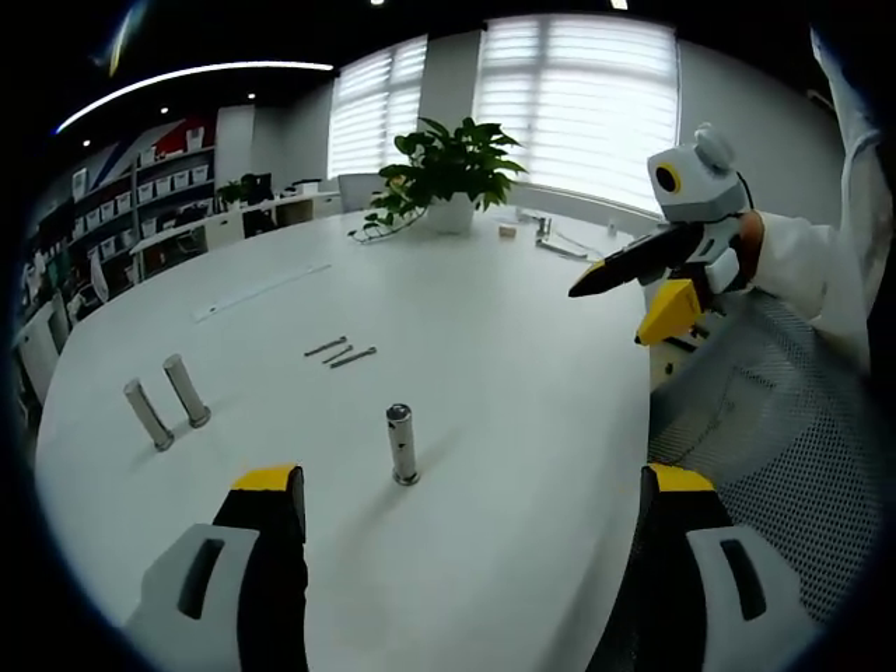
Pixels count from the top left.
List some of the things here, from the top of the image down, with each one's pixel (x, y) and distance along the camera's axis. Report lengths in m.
1. green potted plant: [447, 175], 0.712 m
2. silver metal cylinder: [398, 416], 0.146 m

